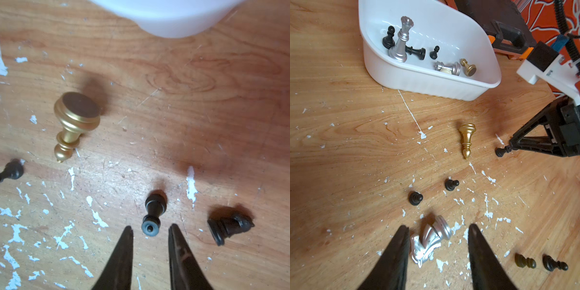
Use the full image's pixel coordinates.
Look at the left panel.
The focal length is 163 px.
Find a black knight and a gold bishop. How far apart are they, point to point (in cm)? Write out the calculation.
Black knight: at (229, 226), depth ≈ 11.8 cm
Gold bishop: at (75, 120), depth ≈ 10.2 cm
Gap across the image ≈ 12.6 cm
Depth gap = 11.8 − 10.2 = 1.6 cm
Straight-line distance = √(gap across the image² + depth gap²) = √(12.6² + 1.6²) = 12.7 cm
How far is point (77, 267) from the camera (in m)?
0.172
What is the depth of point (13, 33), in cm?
12.4
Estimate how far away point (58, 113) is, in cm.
10.2
